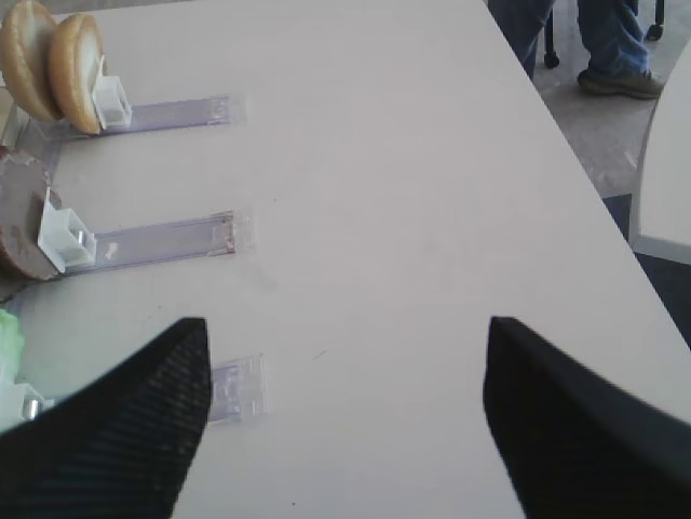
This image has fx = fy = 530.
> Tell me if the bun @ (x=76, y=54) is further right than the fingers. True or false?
false
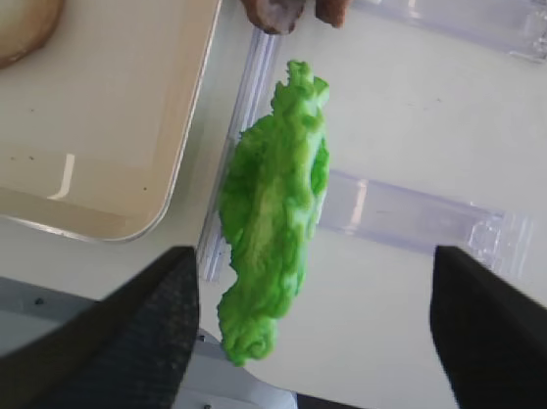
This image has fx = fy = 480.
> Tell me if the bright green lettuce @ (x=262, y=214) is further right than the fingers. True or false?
false
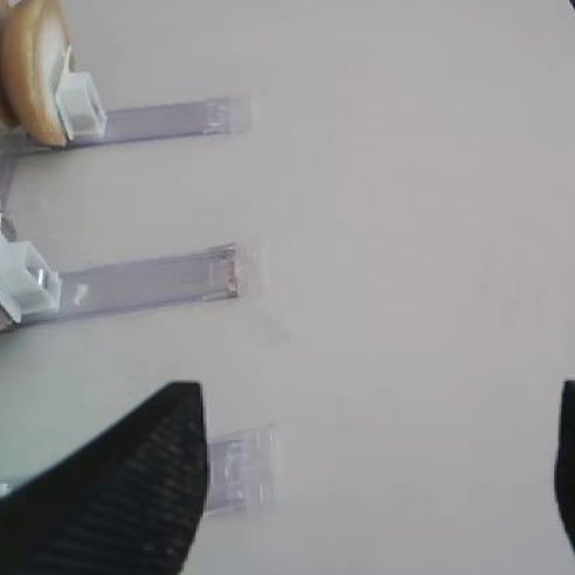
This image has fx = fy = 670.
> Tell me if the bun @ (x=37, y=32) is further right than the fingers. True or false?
false
